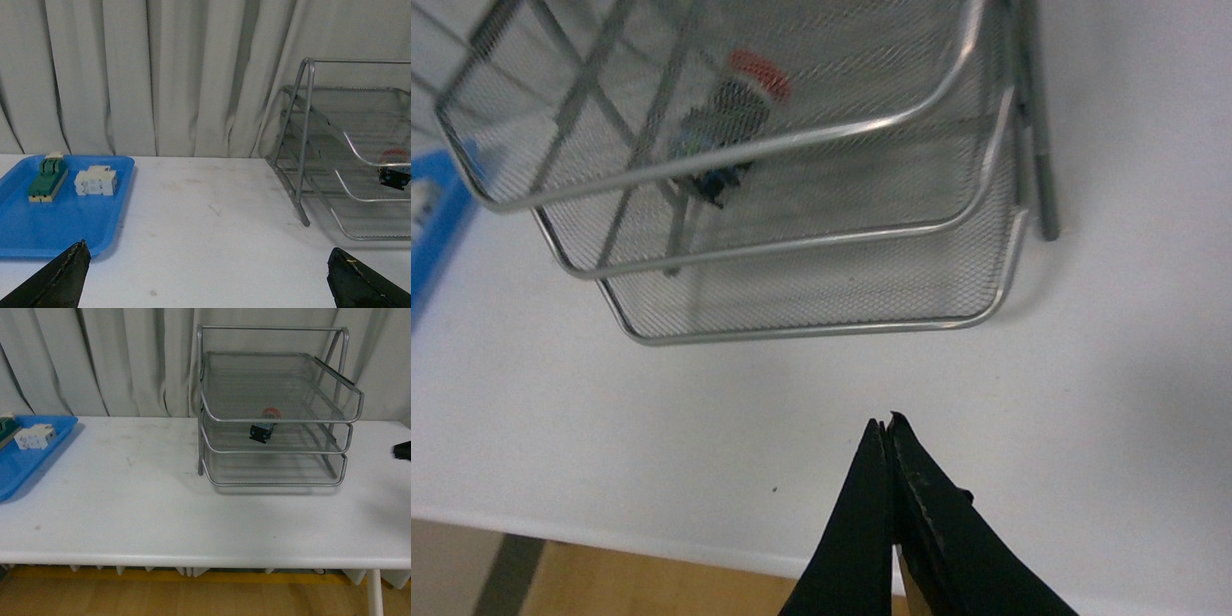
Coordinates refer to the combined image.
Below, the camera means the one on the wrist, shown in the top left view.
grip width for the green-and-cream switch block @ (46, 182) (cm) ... 5
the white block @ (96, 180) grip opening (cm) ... 8
